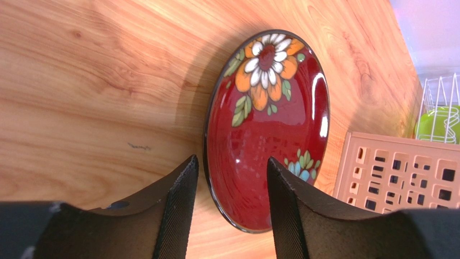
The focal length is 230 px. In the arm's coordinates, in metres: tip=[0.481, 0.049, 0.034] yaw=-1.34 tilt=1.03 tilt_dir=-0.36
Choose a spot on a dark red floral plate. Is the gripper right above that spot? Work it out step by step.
Dark red floral plate: at (267, 121)
Spot straight below the gripper: (220, 158)
Offset right in the picture ≈ 0.052 m
Offset up in the picture ≈ 0.024 m
Picture right, in the arm's axes = (cos(yaw), sin(yaw)) = (cos(-1.34), sin(-1.34)) = (0.229, -0.973)
Picture up, in the arm's axes = (-sin(yaw), cos(yaw)) = (0.973, 0.229)
Move = offset right × picture right + offset up × picture up = 0.052 × (0.229, -0.973) + 0.024 × (0.973, 0.229) = (0.035, -0.045) m
Target = tip + move = (0.481, 0.049) + (0.035, -0.045) = (0.516, 0.004) m
Distance to move = √(0.035² + (-0.045)²) = 0.057 m
Lined up (within 0.02 m)? 0.057 ≥ 0.02, so no
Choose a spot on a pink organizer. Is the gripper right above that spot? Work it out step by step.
Pink organizer: at (400, 172)
Spot straight below the gripper: (220, 158)
Offset right in the picture ≈ 0.232 m
Offset up in the picture ≈ -0.037 m
Picture right, in the arm's axes = (cos(yaw), sin(yaw)) = (cos(-1.34), sin(-1.34)) = (0.229, -0.973)
Picture up, in the arm's axes = (-sin(yaw), cos(yaw)) = (0.973, 0.229)
Move = offset right × picture right + offset up × picture up = 0.232 × (0.229, -0.973) + (-0.037) × (0.973, 0.229) = (0.017, -0.234) m
Target = tip + move = (0.481, 0.049) + (0.017, -0.234) = (0.498, -0.185) m
Distance to move = √(0.017² + (-0.234)²) = 0.235 m
Lined up (within 0.02 m)? 0.235 ≥ 0.02, so no
